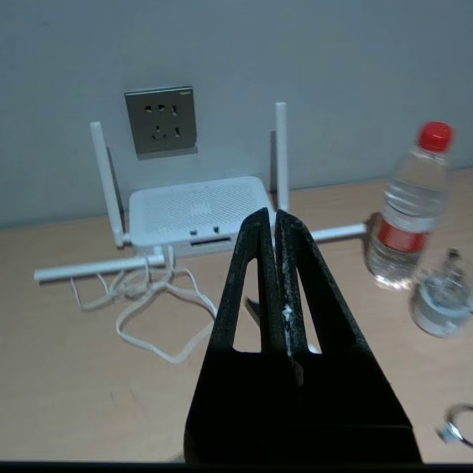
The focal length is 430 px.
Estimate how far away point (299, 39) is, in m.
0.54
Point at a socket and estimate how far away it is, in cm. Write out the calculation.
Location: (159, 107)
Opposite edges: (130, 123), (194, 117)
Size in the image = √((194 − 130)² + (123 − 117)²) = 64 px
Actual size ≈ 8.8 cm
Depth = focal length × actual size ÷ size in the image = 430 × 8.8 ÷ 64 = 59.1 cm
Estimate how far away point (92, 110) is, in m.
0.56
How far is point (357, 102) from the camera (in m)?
0.62
